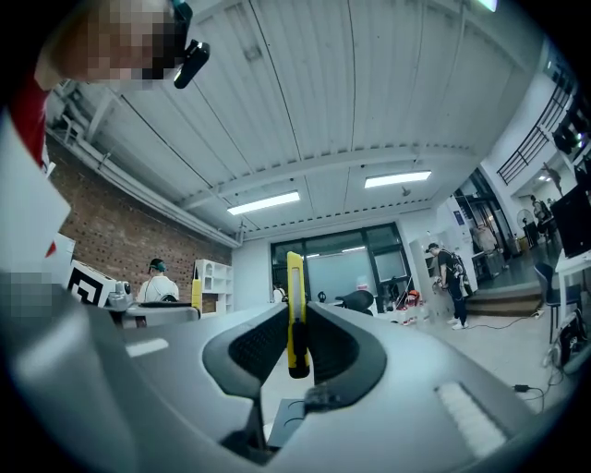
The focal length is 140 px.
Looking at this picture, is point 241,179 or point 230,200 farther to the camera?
point 230,200

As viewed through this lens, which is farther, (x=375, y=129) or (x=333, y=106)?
(x=375, y=129)

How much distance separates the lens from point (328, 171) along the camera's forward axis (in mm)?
2034

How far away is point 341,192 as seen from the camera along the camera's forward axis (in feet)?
8.40

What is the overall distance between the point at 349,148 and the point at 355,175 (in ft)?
1.93

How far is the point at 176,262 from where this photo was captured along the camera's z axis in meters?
2.04

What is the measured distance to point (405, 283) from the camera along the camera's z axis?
2796mm

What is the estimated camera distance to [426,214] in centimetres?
286.9

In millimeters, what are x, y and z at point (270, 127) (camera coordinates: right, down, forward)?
(-312, -1185, 1321)

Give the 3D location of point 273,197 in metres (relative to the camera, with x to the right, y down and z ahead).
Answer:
(-0.347, -0.525, 1.939)

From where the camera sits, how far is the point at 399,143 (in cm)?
151.9

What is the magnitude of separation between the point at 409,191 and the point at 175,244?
14.225ft

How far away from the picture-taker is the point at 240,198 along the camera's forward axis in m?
2.40

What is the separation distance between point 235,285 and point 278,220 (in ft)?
6.73

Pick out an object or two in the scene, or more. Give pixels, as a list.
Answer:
- slimmer yellow utility knife [295, 315]

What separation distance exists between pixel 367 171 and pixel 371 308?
2502 millimetres

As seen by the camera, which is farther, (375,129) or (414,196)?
(414,196)

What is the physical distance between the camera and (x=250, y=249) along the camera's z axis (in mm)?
3678
